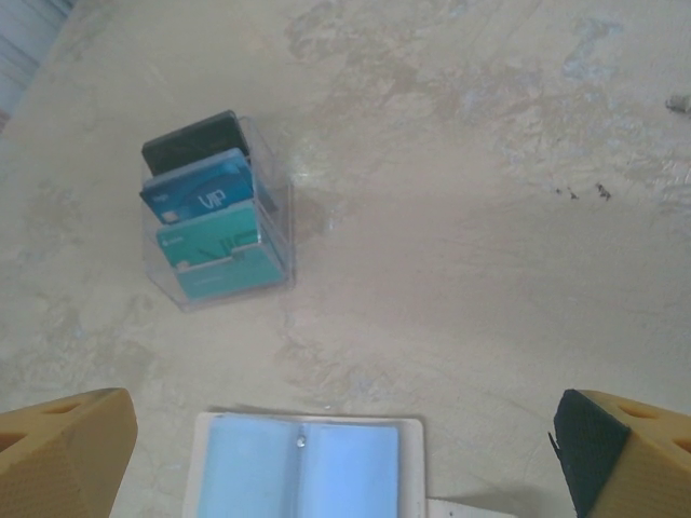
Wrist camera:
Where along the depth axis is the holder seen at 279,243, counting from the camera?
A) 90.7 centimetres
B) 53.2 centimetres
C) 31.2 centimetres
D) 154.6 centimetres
C

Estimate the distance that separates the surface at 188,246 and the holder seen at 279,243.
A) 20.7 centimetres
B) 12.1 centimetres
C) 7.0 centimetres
C

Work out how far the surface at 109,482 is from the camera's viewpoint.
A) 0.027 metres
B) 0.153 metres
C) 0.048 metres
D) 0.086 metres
D

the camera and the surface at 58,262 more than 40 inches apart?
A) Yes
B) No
B

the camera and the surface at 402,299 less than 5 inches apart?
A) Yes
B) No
B

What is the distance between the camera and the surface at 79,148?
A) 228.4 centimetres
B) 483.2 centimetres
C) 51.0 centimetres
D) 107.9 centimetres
C

